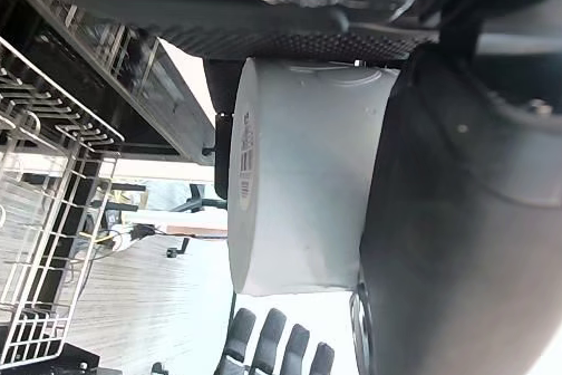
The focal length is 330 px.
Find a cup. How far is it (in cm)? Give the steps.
Pixel: (302, 181)
Edge pixels: (286, 294), (320, 64)
Size in the image = √((320 − 286)² + (294 − 64)²) = 232 px
Actual size ≈ 6.1 cm
Depth = focal length × actual size / size in the image = 330 × 6.1 / 232 = 8.7 cm
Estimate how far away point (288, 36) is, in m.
0.08
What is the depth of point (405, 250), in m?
0.06
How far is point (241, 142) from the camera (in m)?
0.10
